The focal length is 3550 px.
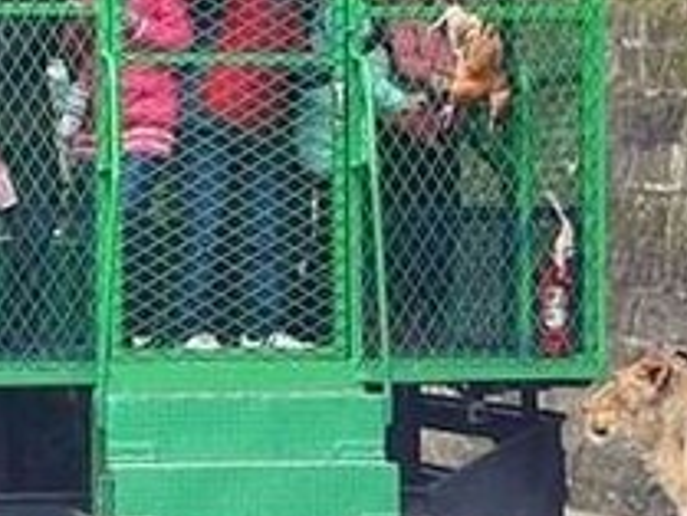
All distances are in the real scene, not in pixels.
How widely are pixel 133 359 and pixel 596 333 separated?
1673 mm

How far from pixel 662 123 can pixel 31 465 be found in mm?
6020

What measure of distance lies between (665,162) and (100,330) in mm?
6247

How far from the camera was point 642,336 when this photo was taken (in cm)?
1790

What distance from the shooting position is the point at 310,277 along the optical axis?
490 inches

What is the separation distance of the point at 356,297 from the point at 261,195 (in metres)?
0.54

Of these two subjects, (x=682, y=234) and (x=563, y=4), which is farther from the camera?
(x=682, y=234)

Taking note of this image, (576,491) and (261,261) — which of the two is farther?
(576,491)

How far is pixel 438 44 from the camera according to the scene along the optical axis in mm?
12493

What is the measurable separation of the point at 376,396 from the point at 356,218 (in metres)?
0.67

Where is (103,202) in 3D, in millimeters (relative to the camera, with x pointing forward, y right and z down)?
(12129, -820, -191)

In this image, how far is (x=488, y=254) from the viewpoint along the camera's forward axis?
12.6 meters

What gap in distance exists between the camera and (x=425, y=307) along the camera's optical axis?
12582 millimetres

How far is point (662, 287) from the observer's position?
17659 millimetres

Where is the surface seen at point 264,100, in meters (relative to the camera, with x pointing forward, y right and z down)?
(12.46, -0.28, -0.55)

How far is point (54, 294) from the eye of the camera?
486 inches

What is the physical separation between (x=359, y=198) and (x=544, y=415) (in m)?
1.10

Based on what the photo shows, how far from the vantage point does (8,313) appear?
1223 centimetres

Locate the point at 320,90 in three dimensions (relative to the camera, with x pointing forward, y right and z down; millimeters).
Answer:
(12394, -80, -586)

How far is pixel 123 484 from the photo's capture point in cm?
1161

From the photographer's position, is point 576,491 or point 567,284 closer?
point 567,284
